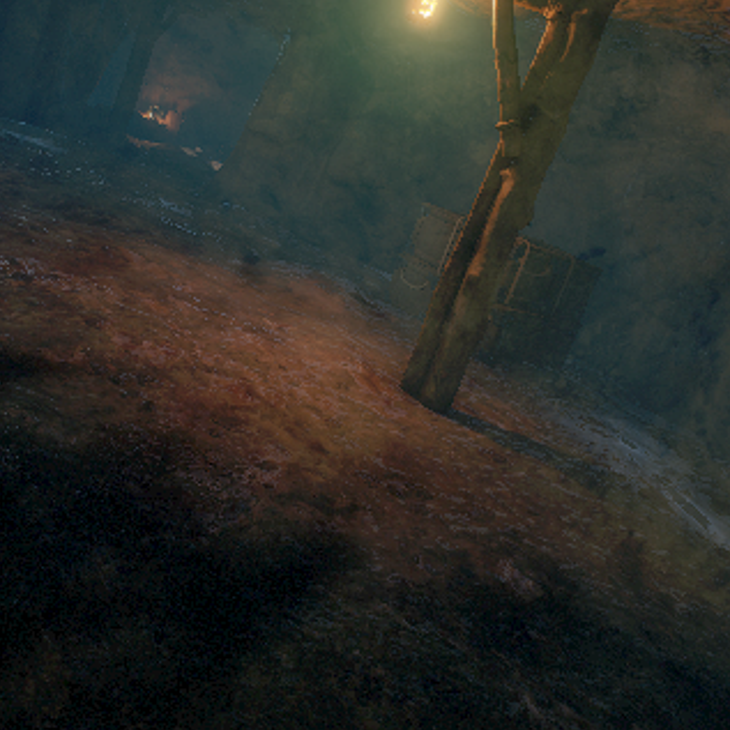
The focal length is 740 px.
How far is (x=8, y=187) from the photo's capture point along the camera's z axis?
29.6 feet

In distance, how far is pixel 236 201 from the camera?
15651 millimetres

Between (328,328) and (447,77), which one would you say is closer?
(328,328)

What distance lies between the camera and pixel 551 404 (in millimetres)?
9696

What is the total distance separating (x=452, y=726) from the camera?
3.41 meters

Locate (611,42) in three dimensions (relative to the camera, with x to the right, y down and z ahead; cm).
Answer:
(399, -527, 1164)

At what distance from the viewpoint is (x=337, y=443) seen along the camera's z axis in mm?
5841

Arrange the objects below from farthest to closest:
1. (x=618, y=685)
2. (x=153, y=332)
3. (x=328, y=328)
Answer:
1. (x=328, y=328)
2. (x=153, y=332)
3. (x=618, y=685)

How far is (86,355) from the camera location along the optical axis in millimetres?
5482

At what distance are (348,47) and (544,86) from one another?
930 centimetres

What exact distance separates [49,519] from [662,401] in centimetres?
1017

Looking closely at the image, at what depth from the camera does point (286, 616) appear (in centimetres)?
373

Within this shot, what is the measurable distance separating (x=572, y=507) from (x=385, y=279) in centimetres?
769

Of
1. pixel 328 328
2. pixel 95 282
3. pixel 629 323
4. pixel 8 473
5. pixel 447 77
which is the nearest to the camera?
pixel 8 473

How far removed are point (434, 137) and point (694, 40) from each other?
6.32 metres

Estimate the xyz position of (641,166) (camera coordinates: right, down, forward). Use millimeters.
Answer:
(4817, -3565, 13069)

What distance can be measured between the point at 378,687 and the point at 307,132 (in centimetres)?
1356

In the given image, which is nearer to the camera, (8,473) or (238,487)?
(8,473)

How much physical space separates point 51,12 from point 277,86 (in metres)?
5.49

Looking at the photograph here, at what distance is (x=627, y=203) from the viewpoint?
1334 centimetres

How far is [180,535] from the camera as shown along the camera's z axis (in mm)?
4049

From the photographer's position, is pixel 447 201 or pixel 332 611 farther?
pixel 447 201

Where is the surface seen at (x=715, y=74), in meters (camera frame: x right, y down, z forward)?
(5.20, -4.39, 10.95)
